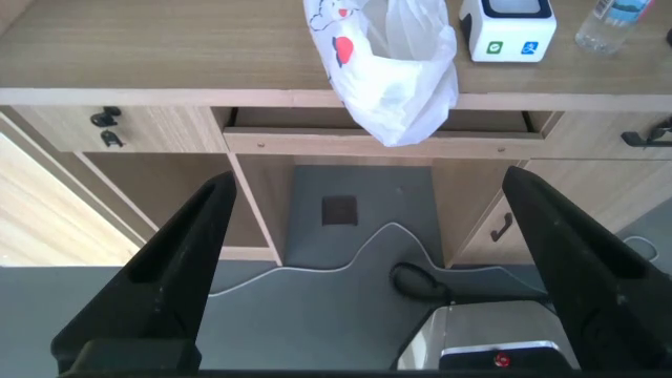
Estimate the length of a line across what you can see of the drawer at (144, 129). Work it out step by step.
Real size ≈ 28.8 cm
Endpoints: (36, 129), (219, 129)
Apparent size = 219 - 36 = 183 px
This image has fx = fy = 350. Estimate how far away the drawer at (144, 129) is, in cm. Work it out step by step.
Depth = focal length × real size / apparent size = 350 × 28.8 / 183 = 55.1 cm
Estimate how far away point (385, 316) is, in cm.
96.9
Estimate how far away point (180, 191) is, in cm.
94.9
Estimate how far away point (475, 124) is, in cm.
53.9
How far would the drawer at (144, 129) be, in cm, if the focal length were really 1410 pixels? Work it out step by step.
Depth = focal length × real size / apparent size = 1410 × 28.8 / 183 = 221.9 cm
